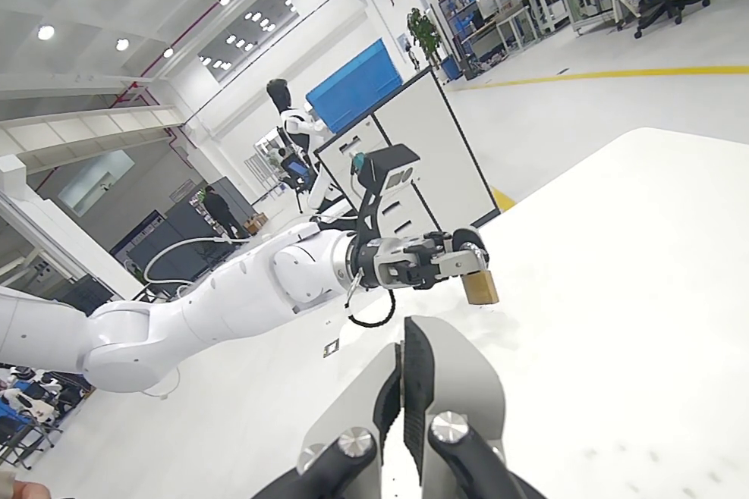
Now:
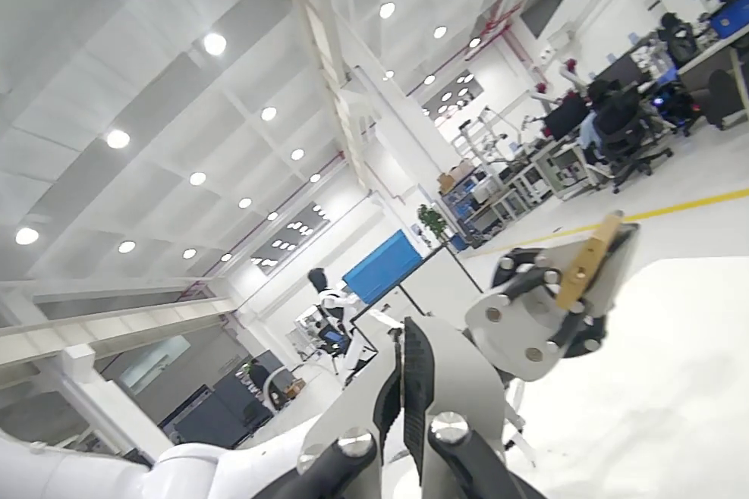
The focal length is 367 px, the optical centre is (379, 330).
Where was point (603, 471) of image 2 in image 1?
[516, 332]
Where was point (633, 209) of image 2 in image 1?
[650, 62]
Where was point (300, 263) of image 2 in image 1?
[260, 70]
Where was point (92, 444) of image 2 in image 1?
[40, 268]
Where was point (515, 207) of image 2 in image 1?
[524, 32]
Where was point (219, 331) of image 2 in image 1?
[166, 148]
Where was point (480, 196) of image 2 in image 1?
[486, 8]
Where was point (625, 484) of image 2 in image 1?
[529, 344]
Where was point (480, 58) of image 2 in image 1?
out of view
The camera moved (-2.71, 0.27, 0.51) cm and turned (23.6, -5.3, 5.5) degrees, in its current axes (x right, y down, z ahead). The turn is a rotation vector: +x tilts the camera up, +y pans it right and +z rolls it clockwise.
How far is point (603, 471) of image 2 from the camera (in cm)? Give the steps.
Match in image 1: (516, 332)
Lens distortion: too large to triangulate
Depth by eye ≈ 33.3 cm
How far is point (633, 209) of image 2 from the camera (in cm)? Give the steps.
Match in image 1: (650, 62)
Lens distortion: too large to triangulate
Depth by eye ≈ 317.9 cm
